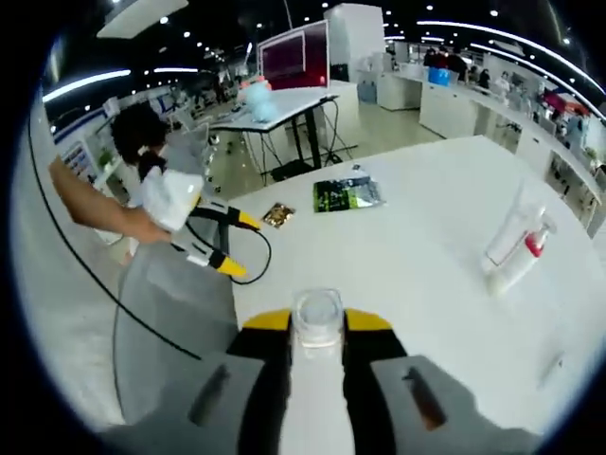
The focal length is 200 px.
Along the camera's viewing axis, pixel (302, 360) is 8.9 in out.
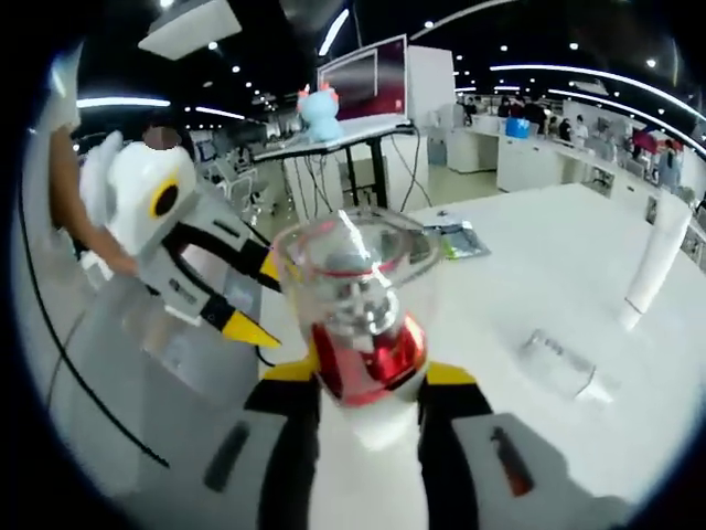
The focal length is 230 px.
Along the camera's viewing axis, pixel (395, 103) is 17.7 in out.
